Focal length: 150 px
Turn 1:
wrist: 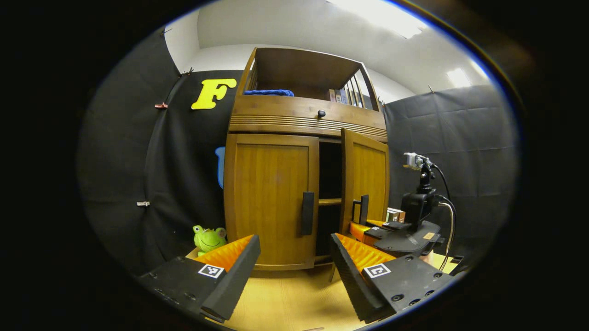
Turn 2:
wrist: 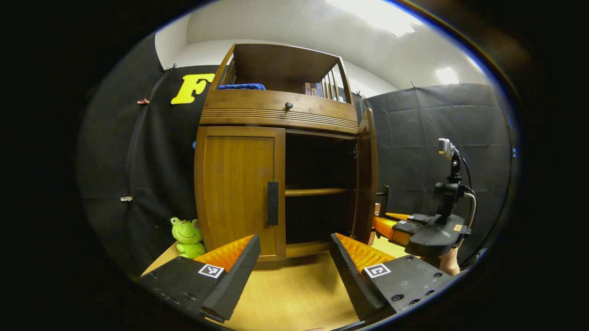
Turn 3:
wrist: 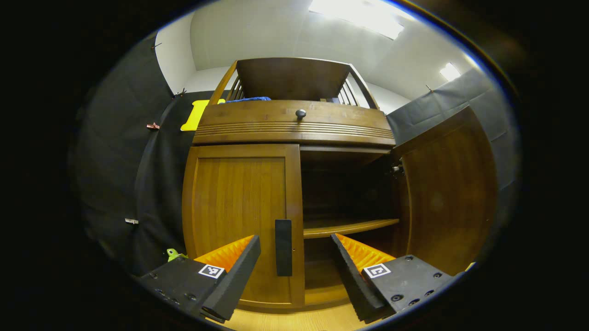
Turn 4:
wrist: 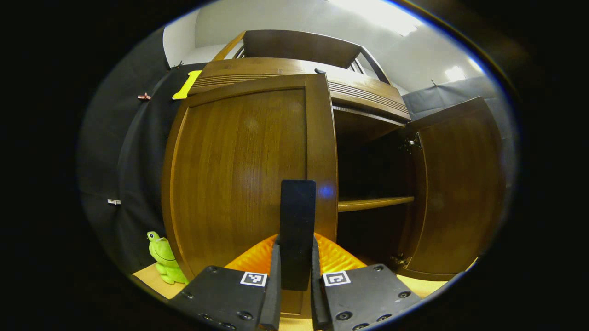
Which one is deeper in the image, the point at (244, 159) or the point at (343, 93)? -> The point at (343, 93)
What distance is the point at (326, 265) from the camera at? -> Roughly 7.7 cm
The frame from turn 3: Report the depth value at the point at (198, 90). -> Roughly 126.4 cm
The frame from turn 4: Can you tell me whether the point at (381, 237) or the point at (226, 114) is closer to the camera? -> The point at (226, 114)
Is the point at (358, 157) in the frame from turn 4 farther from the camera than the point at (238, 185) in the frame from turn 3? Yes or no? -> Yes
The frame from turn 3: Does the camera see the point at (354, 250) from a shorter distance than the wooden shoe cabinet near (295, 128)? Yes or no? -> Yes
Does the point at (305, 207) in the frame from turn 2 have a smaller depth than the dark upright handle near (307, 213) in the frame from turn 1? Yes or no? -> No
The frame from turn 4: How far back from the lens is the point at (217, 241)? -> Roughly 16.4 cm
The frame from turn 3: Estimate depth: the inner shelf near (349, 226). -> Roughly 33.4 cm
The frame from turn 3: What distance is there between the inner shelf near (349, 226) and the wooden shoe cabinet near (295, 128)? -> Roughly 31.7 cm
